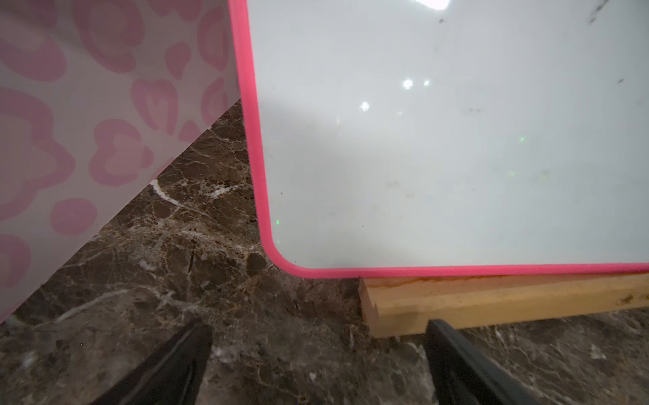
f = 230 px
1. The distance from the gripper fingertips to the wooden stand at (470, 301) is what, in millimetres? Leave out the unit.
72
